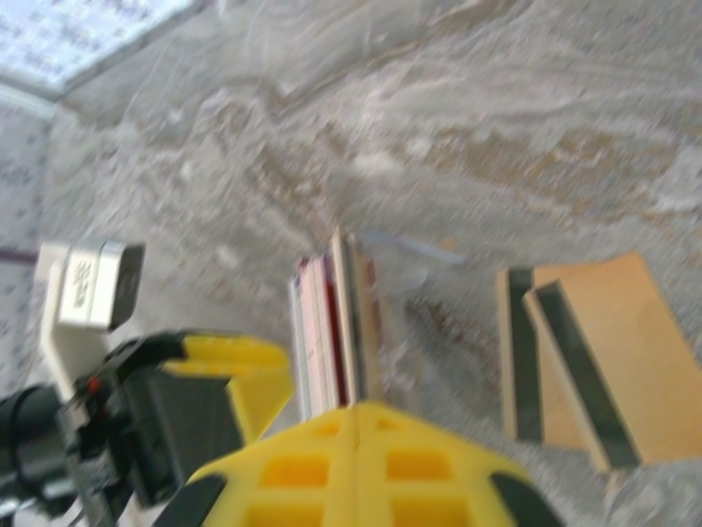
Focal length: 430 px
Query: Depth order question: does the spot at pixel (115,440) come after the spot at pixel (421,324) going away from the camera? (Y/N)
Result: N.
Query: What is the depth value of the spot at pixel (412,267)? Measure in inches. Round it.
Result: 10
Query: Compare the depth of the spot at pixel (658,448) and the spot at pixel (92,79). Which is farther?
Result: spot at pixel (92,79)
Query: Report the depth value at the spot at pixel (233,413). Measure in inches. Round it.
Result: 8
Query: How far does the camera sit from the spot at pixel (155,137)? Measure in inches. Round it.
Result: 18
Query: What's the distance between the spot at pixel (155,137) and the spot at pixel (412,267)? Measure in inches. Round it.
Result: 14
